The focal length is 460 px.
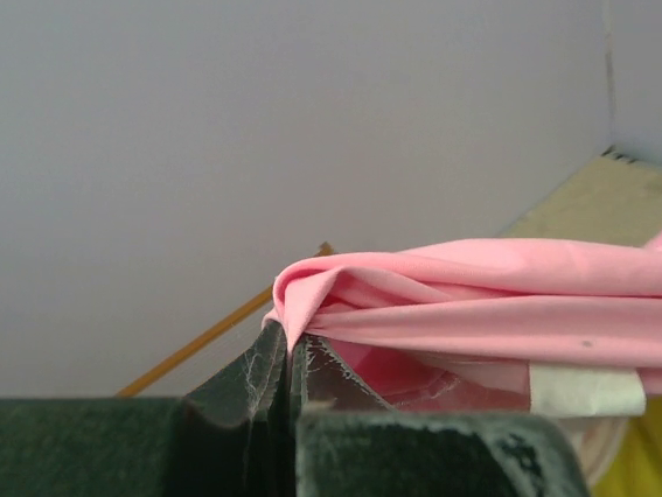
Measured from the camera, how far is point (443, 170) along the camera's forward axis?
78.2cm

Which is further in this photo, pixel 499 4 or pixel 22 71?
pixel 499 4

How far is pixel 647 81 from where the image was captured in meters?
0.819

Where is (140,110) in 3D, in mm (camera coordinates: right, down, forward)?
(-225, -163, 526)

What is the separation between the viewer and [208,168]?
59.2 centimetres

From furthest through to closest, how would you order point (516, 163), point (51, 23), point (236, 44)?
point (516, 163) > point (236, 44) > point (51, 23)

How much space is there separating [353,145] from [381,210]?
128 millimetres

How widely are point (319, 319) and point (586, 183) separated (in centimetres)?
95.2

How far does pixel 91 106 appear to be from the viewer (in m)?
0.501

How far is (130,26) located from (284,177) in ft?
0.872

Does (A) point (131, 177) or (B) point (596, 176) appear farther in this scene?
(B) point (596, 176)

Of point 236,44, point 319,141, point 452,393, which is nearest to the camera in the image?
point 452,393

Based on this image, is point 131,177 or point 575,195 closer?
point 131,177

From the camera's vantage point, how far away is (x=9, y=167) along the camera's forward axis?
0.489 meters

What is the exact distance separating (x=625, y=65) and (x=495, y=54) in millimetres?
298

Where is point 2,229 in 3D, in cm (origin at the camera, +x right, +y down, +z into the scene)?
(-37.8, -2.2, 50.9)

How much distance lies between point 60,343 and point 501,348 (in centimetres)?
61.6

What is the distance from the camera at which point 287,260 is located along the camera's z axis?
0.706 metres

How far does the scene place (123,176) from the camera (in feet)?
1.796

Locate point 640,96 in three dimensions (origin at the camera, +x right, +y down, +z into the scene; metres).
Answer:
(0.579, -0.285, 0.849)

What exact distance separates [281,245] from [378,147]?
21.2cm

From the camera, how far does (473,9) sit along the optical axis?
0.677m

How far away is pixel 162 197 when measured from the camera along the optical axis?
0.580 m
